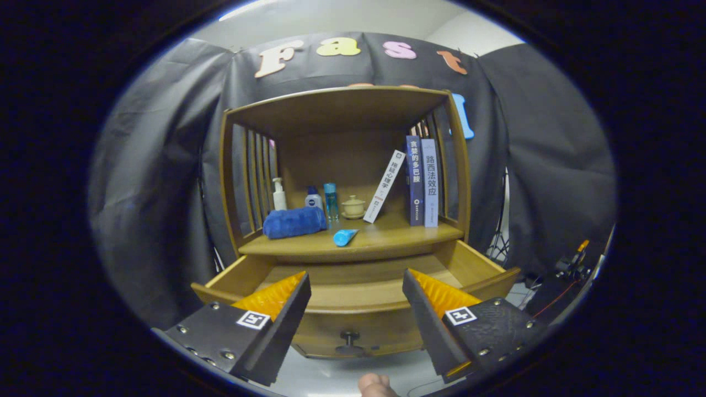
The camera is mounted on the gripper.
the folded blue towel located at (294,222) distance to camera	44 cm
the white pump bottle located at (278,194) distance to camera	58 cm
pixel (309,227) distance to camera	46 cm
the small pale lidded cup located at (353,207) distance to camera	59 cm
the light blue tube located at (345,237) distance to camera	37 cm
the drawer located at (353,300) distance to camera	32 cm
